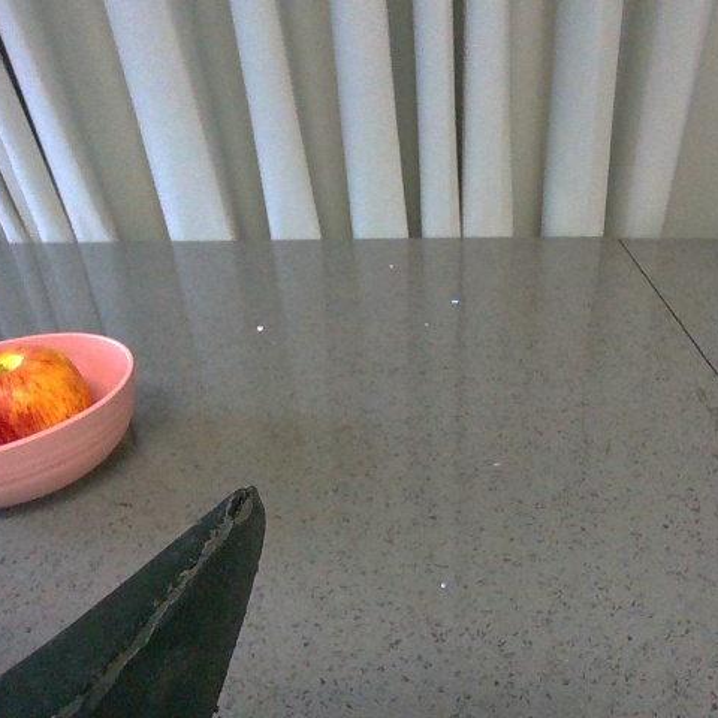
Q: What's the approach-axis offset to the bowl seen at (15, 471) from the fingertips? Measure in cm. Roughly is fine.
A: 15
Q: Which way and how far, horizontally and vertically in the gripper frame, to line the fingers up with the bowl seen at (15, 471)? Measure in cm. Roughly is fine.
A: left 22 / down 12
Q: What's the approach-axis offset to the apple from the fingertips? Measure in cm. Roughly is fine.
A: 20
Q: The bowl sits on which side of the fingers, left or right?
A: left
